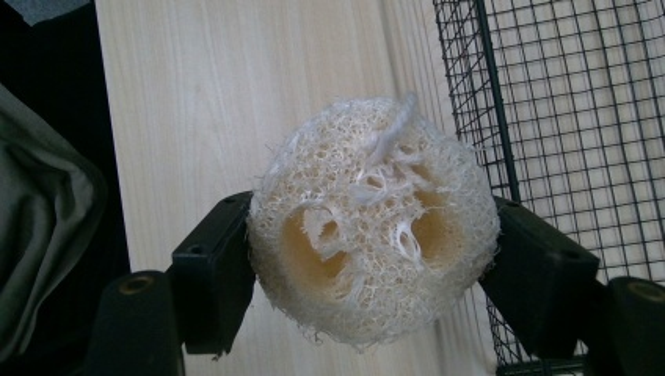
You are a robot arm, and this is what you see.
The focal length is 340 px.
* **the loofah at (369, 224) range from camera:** 7.3cm
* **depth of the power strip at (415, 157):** Can't see any power strip
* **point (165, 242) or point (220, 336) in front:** Point (220, 336)
